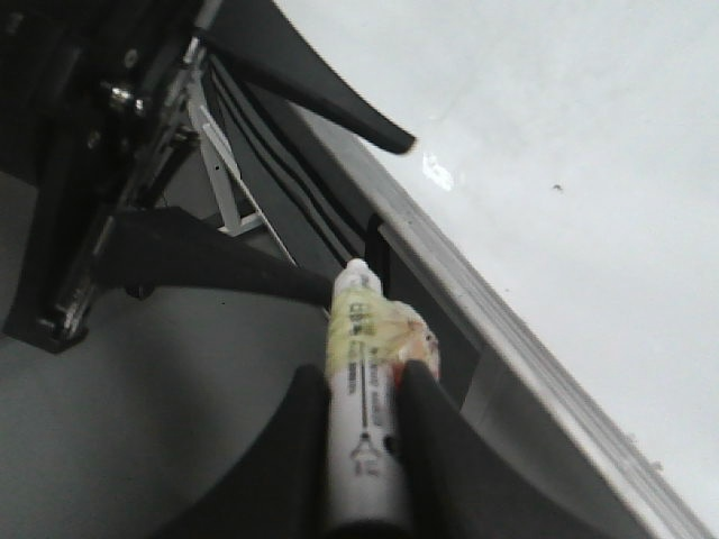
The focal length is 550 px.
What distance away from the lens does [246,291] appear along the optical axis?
0.549 ft

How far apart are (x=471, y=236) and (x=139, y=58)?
0.587 ft

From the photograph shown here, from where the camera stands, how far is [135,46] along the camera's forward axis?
15.5cm

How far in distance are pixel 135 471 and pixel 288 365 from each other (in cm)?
36.4

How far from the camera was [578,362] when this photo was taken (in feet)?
0.802

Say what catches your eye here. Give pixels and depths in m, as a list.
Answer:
- marker (362, 337): 0.118 m

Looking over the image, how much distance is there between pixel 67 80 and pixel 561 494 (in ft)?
1.036

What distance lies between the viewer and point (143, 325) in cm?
129.9

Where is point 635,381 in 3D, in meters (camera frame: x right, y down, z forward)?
(0.113, 0.051, 0.230)

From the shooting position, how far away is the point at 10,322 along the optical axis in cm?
16.9

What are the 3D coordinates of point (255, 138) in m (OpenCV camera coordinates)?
(-0.133, -0.146, 0.674)

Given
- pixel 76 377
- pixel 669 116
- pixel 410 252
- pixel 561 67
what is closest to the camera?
pixel 669 116

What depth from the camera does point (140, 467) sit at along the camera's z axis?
1.115 metres

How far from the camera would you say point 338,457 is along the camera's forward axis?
0.293ft

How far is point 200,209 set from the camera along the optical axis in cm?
126.0

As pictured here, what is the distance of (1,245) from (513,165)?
0.715 feet

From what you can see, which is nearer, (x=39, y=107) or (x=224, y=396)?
(x=39, y=107)

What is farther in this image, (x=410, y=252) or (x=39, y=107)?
(x=410, y=252)
